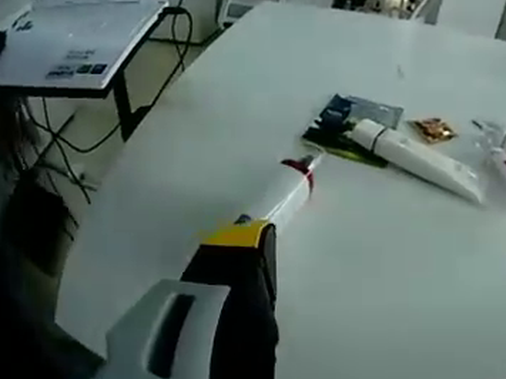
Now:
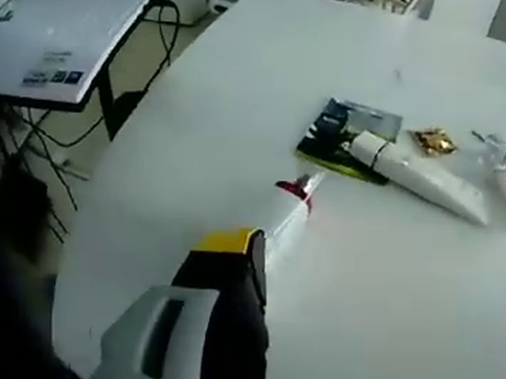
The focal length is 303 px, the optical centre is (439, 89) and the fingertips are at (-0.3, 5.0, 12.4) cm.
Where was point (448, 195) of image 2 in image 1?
[445, 176]
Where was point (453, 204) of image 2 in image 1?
[451, 184]
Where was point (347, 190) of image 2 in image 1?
[348, 171]
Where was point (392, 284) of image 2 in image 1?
[389, 254]
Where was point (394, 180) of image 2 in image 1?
[393, 162]
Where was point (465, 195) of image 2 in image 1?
[462, 176]
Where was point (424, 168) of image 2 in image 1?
[422, 152]
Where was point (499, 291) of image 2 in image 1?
[495, 264]
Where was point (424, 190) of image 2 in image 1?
[422, 171]
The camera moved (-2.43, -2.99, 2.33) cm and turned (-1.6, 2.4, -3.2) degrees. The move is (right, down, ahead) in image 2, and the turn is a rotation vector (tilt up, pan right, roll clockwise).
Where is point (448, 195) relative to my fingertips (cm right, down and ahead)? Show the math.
In image 1: (445, 176)
Lens distortion: too large to triangulate
Estimated depth ≈ 33.5 cm
Right of the camera ≈ 1.0 cm
Down from the camera ≈ 12.3 cm
Offset = (right, down, depth) - fingertips = (1.0, 12.3, 33.5) - (-0.3, 5.0, 12.4) = (1.3, 7.3, 21.1) cm
Would the fingertips close on that exact spot? no
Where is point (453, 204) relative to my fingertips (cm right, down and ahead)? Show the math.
In image 1: (451, 184)
Lens distortion: too large to triangulate
Estimated depth ≈ 33.3 cm
Right of the camera ≈ 1.7 cm
Down from the camera ≈ 13.3 cm
Offset = (right, down, depth) - fingertips = (1.7, 13.3, 33.3) - (-0.3, 5.0, 12.4) = (2.0, 8.3, 20.9) cm
Would the fingertips close on that exact spot? no
